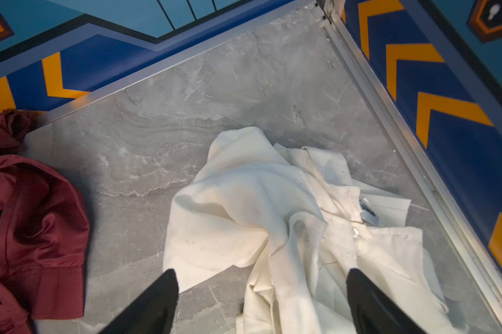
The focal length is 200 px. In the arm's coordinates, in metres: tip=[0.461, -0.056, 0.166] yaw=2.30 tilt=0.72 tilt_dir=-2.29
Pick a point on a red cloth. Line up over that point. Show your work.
Red cloth: pixel (39, 228)
Spot straight below the gripper: (266, 262)
Gap right in the image ≈ -0.308 m
Gap up in the image ≈ 0.017 m
Image right, in the arm's axes = (cos(yaw), sin(yaw)) = (cos(2.30), sin(2.30)) = (-0.666, 0.746)
Image up, in the arm's axes = (-sin(yaw), cos(yaw)) = (-0.746, -0.666)
Move = gap right × image right + gap up × image up = -0.308 × (-0.666, 0.746) + 0.017 × (-0.746, -0.666) = (0.192, -0.241) m
New position = tip + move = (0.461, -0.056) + (0.192, -0.241) = (0.653, -0.297) m
Length of the move = √(0.192² + (-0.241)²) = 0.308 m
Already lined up (within 0.02 m)? 0.308 ≥ 0.02, so no
